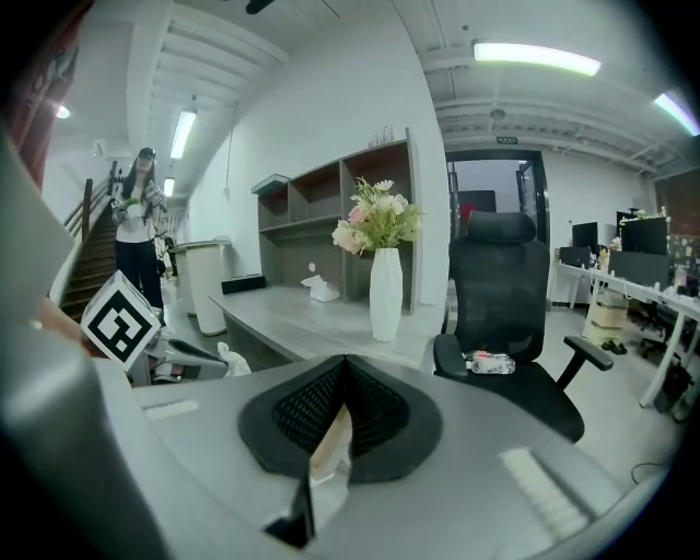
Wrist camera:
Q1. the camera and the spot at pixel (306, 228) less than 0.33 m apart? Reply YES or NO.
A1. NO

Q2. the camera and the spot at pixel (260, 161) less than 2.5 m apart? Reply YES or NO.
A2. YES

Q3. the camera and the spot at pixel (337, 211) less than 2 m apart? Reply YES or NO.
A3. YES

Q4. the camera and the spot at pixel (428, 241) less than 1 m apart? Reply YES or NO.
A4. YES

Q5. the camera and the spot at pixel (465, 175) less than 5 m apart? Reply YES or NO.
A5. YES

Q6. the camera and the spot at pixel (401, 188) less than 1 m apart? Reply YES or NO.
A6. YES

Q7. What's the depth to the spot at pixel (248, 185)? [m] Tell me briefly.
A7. It's 1.131 m away.

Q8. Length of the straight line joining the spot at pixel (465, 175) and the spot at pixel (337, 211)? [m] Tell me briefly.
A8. Approximately 3.358 m.

